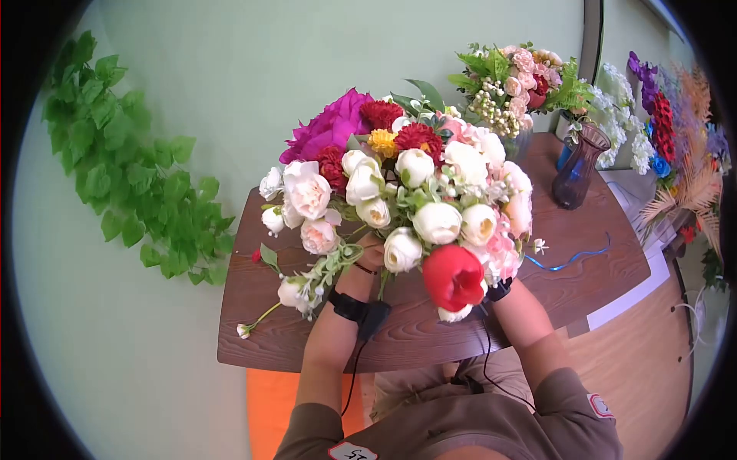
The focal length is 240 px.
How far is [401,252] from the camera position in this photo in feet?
0.456

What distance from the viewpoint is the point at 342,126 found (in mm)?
205

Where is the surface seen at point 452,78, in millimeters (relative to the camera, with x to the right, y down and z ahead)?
(129, -259, 332)

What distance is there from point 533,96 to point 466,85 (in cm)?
12.9

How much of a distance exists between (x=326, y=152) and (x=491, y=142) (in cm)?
14.0

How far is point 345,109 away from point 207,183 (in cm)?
62.2

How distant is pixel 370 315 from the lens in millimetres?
372

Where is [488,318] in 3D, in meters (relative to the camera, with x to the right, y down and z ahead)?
(0.182, 0.146, 0.338)

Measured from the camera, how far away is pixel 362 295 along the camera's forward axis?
370 millimetres

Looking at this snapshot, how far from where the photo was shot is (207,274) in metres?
0.635

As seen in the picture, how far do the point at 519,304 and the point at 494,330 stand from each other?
0.296 ft

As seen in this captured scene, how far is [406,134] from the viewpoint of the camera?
167 mm

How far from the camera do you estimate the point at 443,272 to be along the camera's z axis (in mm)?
123

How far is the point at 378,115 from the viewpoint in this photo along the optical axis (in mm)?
194

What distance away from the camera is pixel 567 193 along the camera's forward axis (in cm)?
44.9

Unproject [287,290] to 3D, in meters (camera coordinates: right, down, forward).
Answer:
(-0.075, 0.051, 0.183)
